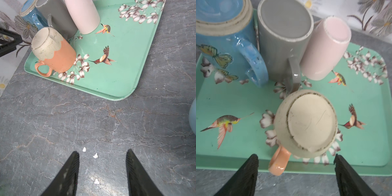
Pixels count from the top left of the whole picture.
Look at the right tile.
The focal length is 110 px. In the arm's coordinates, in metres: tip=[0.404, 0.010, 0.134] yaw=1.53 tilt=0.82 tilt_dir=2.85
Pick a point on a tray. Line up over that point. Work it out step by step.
Tray: pixel (239, 94)
Going straight down, the gripper lands at: (287, 152)
Offset right in the picture: about -0.083 m
Offset up in the picture: about 0.089 m
Picture right, in the arm's axes = (cos(yaw), sin(yaw)) = (cos(1.53), sin(1.53)) = (0.041, 0.999)
Picture up, in the arm's axes = (-sin(yaw), cos(yaw)) = (-0.999, 0.041)
Move = offset right * picture right + offset up * picture up = -0.083 * (0.041, 0.999) + 0.089 * (-0.999, 0.041) = (-0.092, -0.079) m
Goal = tip + move = (0.404, 0.010) + (-0.092, -0.079) = (0.312, -0.069) m
Length of the move = sqrt((-0.092)^2 + (-0.079)^2) = 0.121 m
Lined up to begin with (within 0.02 m)? 0.121 >= 0.02, so no
